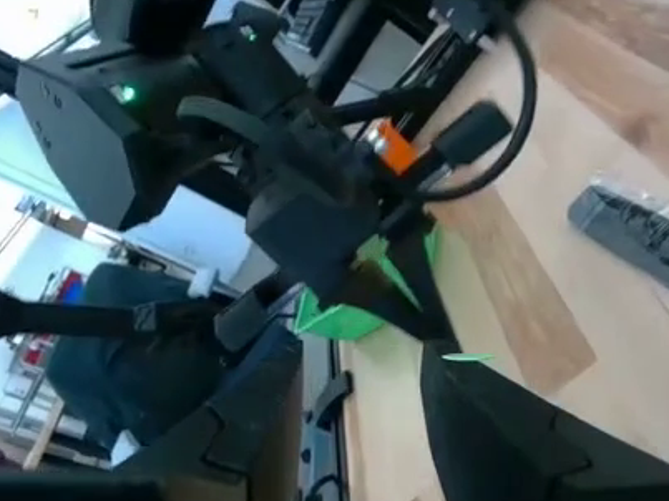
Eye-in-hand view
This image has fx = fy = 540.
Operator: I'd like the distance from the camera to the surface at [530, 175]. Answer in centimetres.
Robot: Somewhere near 42.1 centimetres.
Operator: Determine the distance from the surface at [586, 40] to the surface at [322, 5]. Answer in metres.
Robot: I get 0.721 metres.
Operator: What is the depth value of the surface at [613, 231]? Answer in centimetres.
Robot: 32.4 centimetres or so.
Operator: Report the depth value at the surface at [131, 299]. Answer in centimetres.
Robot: It's 186.3 centimetres away.
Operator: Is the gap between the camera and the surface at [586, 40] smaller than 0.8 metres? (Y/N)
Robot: Y
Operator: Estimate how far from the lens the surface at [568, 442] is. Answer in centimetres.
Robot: It's roughly 6.6 centimetres from the lens.
